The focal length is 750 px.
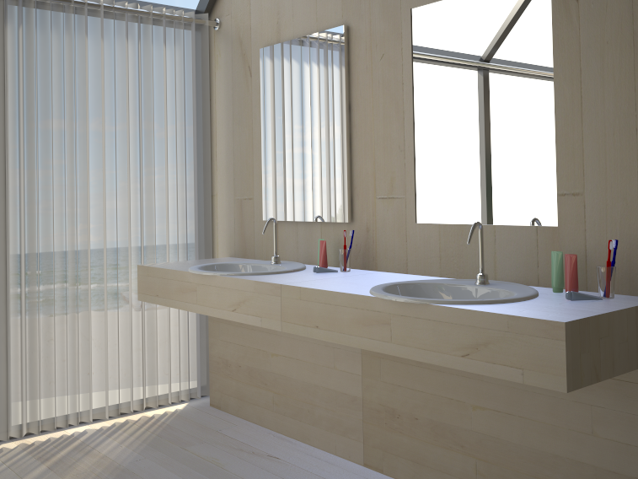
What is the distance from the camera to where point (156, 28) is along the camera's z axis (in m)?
3.86

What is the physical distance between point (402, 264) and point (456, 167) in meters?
0.48

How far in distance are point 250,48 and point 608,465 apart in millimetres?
2587

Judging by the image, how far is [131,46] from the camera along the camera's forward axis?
149 inches

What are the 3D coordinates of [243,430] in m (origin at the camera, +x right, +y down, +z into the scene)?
(-0.35, 0.89, 3.62)

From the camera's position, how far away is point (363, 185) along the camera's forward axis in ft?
10.5

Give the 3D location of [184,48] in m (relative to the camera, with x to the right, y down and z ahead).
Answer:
(-0.73, -1.03, 3.98)

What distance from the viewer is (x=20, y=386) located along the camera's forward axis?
11.5 ft

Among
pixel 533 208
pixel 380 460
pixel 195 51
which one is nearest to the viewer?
pixel 533 208

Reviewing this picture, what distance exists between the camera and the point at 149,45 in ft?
12.5

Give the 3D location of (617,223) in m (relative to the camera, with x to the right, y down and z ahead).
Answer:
(0.93, -0.05, 2.31)

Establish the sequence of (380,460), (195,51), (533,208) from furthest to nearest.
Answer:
(195,51)
(380,460)
(533,208)

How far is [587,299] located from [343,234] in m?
1.33

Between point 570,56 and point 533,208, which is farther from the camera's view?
point 533,208

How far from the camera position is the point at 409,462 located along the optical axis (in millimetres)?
2904

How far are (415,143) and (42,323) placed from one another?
6.39 feet

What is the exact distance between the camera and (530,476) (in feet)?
8.11

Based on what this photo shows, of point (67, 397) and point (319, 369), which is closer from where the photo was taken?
point (319, 369)

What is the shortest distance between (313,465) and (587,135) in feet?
5.65

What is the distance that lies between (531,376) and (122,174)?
8.12ft

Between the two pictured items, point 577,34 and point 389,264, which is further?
point 389,264

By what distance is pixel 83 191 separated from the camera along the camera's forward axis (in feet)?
12.0

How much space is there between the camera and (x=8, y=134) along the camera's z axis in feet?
11.3
